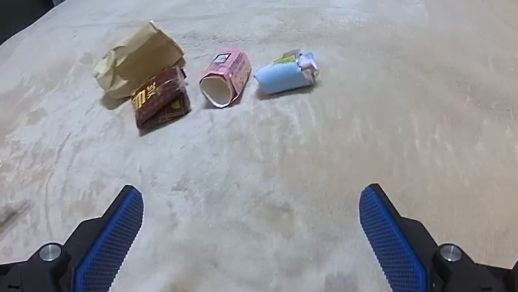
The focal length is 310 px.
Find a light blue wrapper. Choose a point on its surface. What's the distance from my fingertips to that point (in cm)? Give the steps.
Where the fingertips would meet: at (250, 194), depth: about 12.9 cm
Light blue wrapper: at (285, 76), depth: about 24.3 cm
Forward = object depth - fingertip depth = 24.3 - 12.9 = 11.4 cm
Right of the fingertips: about 2.8 cm
Down from the fingertips: about -6.2 cm
Total distance = sqrt(forward^2 + right^2 + down^2) = sqrt(11.4^2 + 2.8^2 + (-6.2)^2) = 13.3 cm
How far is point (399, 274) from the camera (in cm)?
7.5
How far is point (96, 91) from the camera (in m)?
0.329
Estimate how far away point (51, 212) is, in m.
0.223
